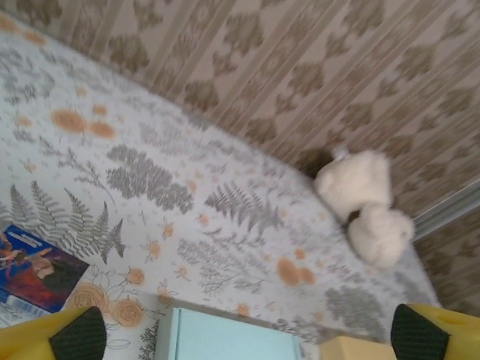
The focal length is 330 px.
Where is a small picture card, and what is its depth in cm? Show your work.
Location: (24, 269)
Edges: (13, 296), (42, 240)
Size in pixels = sqrt((42 - 13)**2 + (296 - 240)**2) = 63 px
Real size ~ 5.0 cm
Distance = focal length * real size / size in pixels = 330 * 5.0 / 63 = 26.2 cm
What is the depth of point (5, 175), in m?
0.32
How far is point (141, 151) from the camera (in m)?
0.46
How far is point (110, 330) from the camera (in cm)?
29.8
